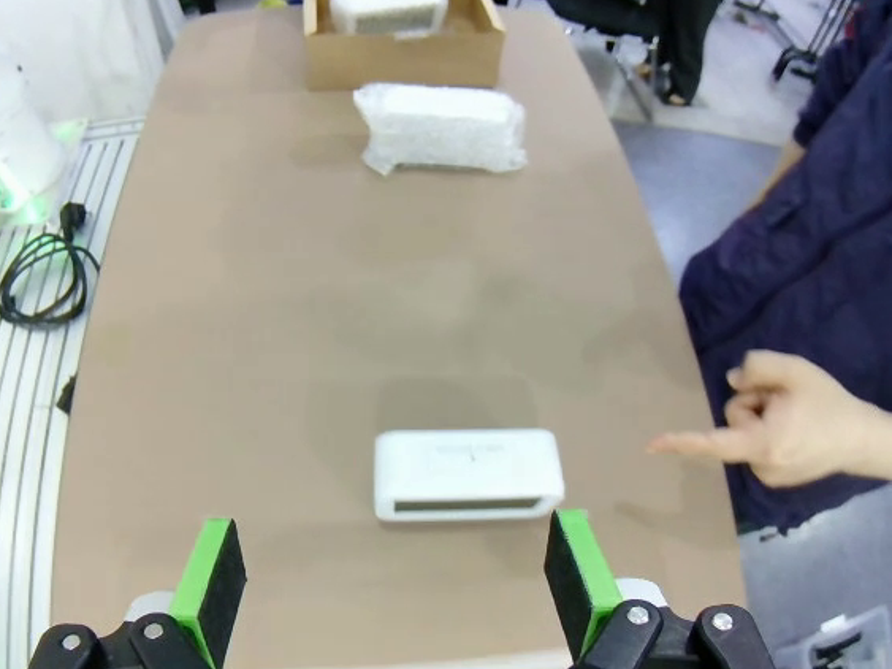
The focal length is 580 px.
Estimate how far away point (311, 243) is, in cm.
56.3
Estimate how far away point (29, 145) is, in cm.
69.9
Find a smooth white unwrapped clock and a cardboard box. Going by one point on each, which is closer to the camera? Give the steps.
Smooth white unwrapped clock: pixel (468, 473), depth ~ 38.9 cm
Cardboard box: pixel (401, 61), depth ~ 64.1 cm
Depths: 38.9 < 64.1
Closer: smooth white unwrapped clock
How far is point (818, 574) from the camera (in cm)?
126.1
